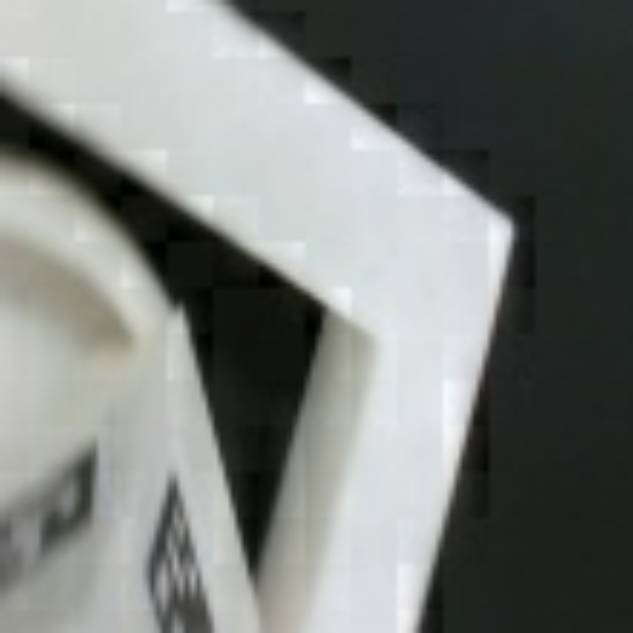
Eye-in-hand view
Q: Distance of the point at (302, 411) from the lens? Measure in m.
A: Roughly 0.190 metres.
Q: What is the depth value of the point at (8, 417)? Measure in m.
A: Roughly 0.168 metres.
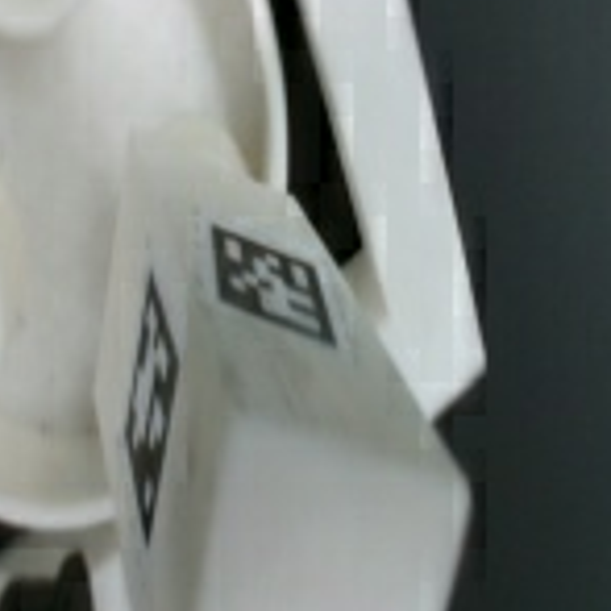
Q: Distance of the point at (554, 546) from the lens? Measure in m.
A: Roughly 0.216 metres.
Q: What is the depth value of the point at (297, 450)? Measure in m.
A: Roughly 0.086 metres.
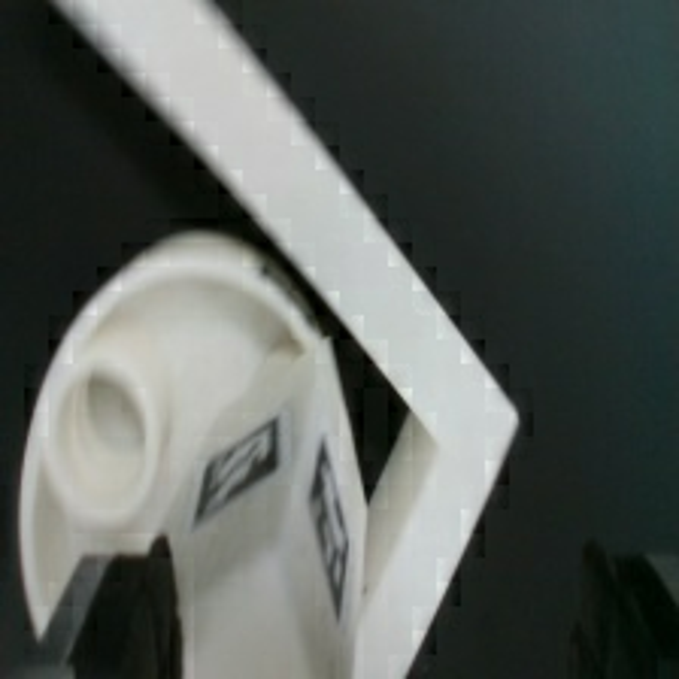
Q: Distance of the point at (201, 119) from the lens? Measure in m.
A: Roughly 0.135 metres.
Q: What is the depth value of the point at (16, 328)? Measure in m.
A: Roughly 0.162 metres.
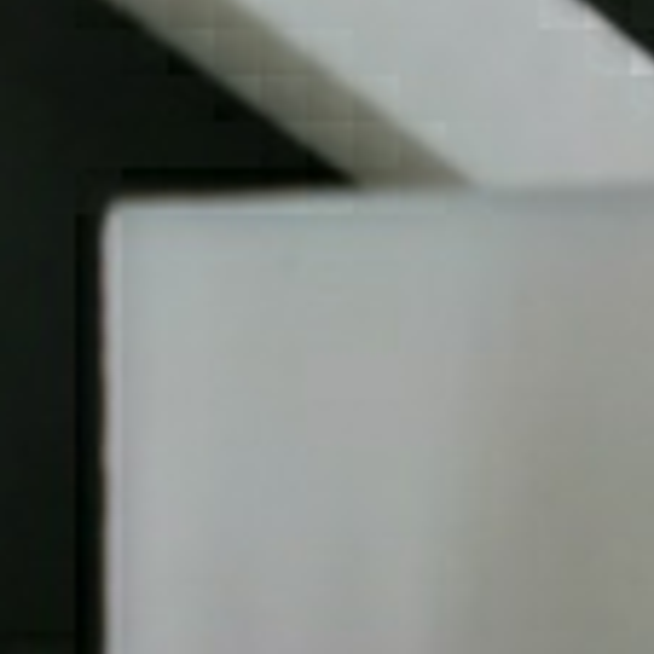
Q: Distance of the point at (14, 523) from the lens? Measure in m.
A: Roughly 0.137 metres.
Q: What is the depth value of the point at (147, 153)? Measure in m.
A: Roughly 0.141 metres.
